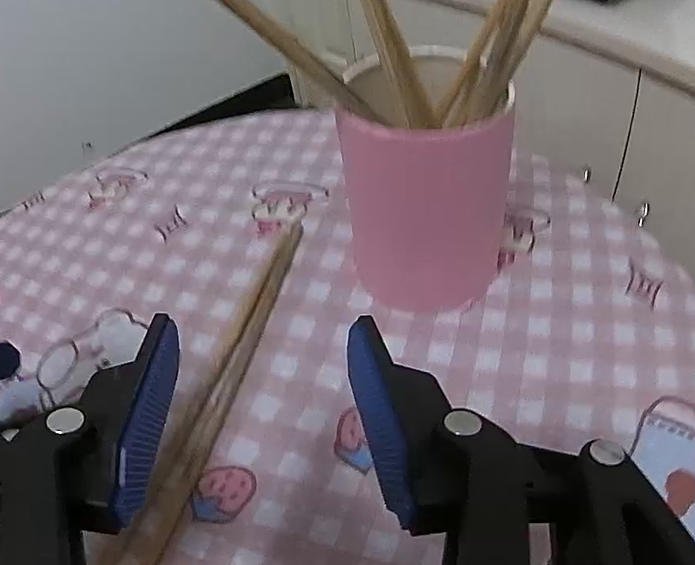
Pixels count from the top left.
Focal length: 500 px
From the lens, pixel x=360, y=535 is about 7in away.
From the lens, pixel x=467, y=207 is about 8in away.
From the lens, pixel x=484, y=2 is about 16in away.
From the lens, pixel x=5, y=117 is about 47in away.
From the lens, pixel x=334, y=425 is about 9in away.
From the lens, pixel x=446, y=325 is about 10in away.
